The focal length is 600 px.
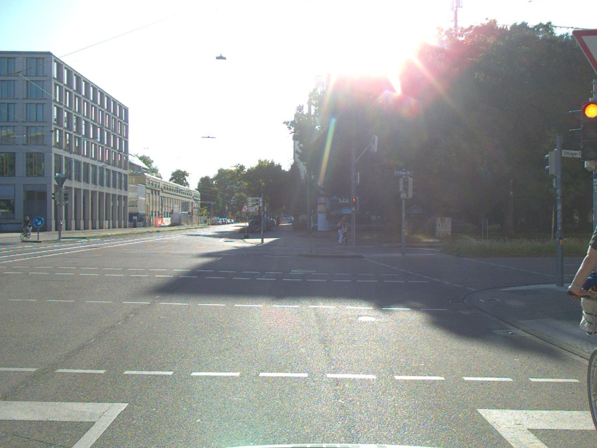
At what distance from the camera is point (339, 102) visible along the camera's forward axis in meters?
49.5

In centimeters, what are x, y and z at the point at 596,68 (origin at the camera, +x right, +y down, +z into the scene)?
(428, -214, 859)

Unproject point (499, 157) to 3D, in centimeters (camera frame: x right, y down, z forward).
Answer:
(1658, -521, 4932)

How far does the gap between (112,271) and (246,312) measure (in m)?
8.49

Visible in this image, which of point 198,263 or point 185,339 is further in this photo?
point 198,263

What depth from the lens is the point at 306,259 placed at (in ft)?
75.6

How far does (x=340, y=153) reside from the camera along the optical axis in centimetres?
4573

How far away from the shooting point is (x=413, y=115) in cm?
4723

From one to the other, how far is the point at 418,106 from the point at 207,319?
35.8m

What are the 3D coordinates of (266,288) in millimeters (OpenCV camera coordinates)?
(-745, 1450, 14170)

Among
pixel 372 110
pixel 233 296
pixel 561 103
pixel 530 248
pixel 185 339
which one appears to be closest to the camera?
pixel 185 339

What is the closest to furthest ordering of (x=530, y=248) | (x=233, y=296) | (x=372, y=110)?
(x=233, y=296) → (x=530, y=248) → (x=372, y=110)

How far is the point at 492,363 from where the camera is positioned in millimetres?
6959

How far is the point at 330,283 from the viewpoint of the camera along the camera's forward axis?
50.6ft

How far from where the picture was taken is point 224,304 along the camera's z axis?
37.1 ft

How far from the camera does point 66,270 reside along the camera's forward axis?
693 inches

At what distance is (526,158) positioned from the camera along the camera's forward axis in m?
43.4

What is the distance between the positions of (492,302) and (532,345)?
4.12 metres

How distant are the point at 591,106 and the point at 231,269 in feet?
41.0

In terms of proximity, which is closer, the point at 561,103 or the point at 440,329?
the point at 440,329

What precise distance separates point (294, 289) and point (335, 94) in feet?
124

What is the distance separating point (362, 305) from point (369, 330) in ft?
8.25

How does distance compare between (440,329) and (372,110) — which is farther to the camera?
(372,110)
